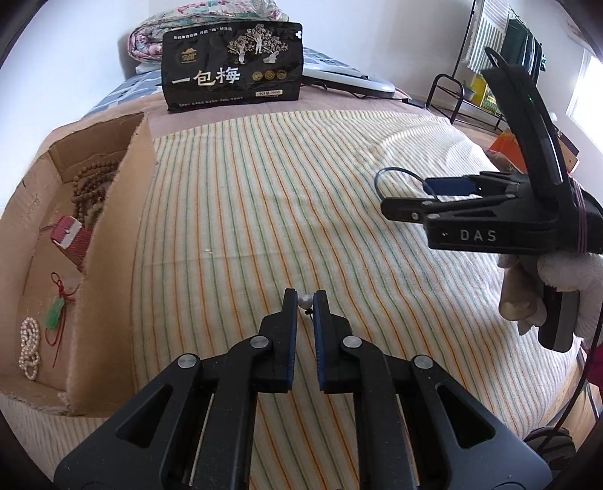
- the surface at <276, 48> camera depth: 287 mm
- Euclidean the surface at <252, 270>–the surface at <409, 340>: 115 mm
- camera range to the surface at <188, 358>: 62 mm
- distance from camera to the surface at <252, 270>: 151 mm
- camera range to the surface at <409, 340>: 131 mm
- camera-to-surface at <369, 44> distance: 1252 mm
